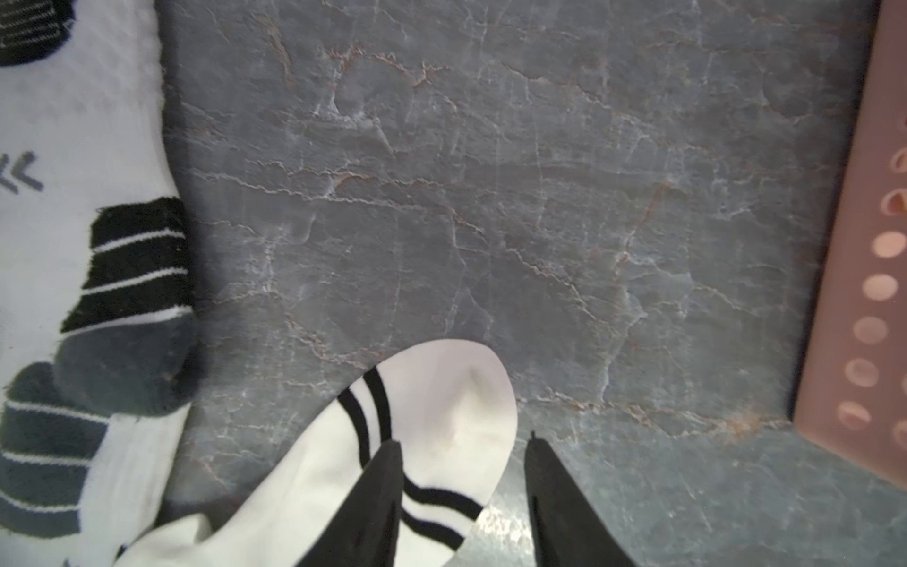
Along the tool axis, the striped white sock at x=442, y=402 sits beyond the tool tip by 34 millimetres.
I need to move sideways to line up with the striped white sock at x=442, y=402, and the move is 6 millimetres left.
